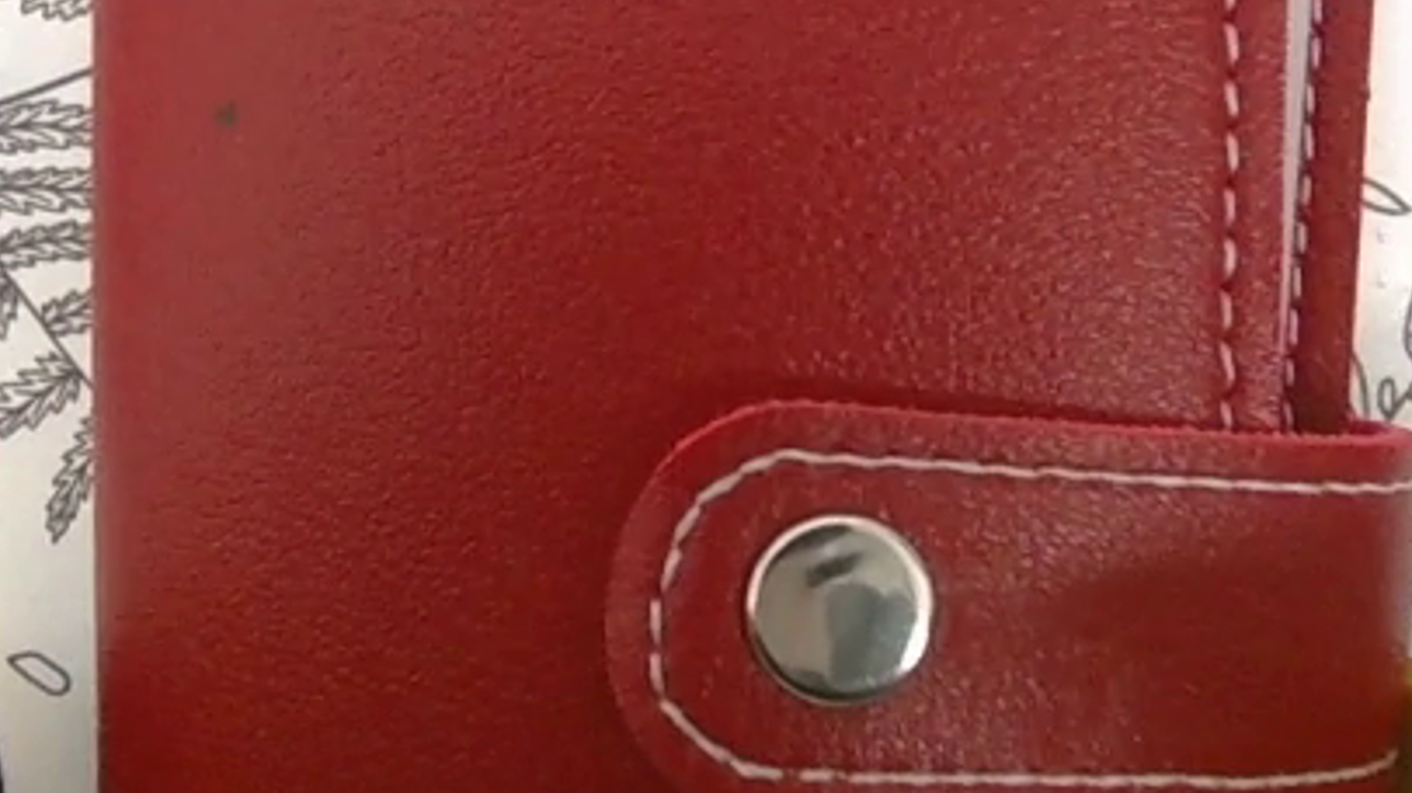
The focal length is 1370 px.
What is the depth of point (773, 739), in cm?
7.0
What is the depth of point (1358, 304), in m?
0.093
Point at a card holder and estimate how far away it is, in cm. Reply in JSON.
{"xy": [714, 401], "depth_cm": 7.3}
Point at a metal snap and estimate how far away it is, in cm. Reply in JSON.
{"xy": [843, 610], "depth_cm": 7.0}
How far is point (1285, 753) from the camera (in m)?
0.074
